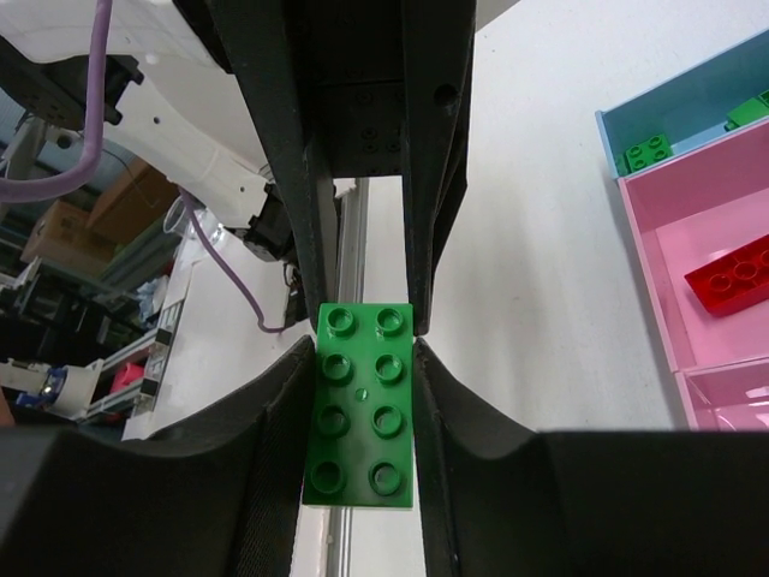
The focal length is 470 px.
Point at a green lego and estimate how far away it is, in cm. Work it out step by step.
Pixel: (358, 465)
Opposite edges: (357, 505), (363, 304)
Apparent span = sqrt((363 - 357)**2 + (505 - 304)**2) = 201 px
True span ~ 6.1 cm
Depth = focal length * true span / apparent span = 470 * 6.1 / 201 = 14.3 cm
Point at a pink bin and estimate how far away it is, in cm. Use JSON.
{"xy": [698, 207], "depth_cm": 35.8}
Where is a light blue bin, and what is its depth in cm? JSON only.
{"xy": [687, 108], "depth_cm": 37.0}
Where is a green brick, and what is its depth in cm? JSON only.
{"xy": [751, 111], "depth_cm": 33.7}
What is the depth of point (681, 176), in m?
0.333
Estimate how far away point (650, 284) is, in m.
0.296
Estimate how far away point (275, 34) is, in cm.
13.8
